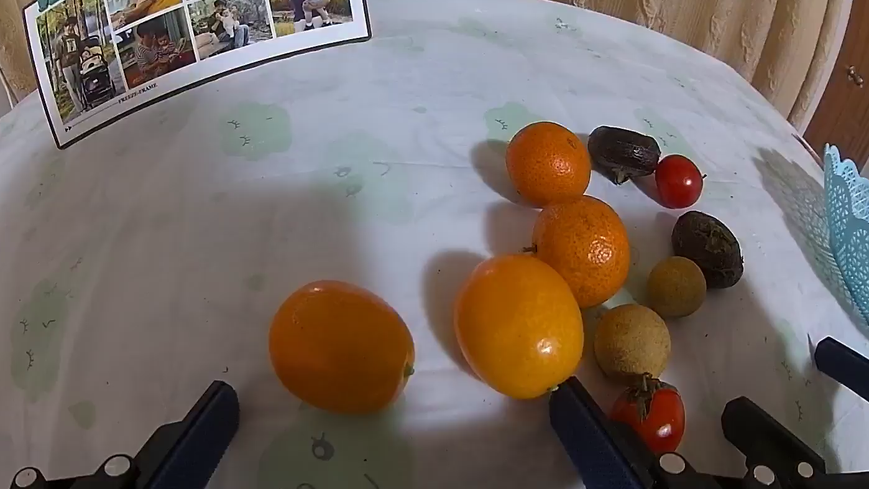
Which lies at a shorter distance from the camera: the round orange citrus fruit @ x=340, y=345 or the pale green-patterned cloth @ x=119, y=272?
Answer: The round orange citrus fruit.
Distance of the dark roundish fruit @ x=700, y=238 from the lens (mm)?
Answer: ~128 millimeters.
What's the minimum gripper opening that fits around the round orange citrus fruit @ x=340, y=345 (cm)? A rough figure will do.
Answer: ~4 centimeters.
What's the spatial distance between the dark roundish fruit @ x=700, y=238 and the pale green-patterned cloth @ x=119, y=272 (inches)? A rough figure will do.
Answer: ~10 inches.
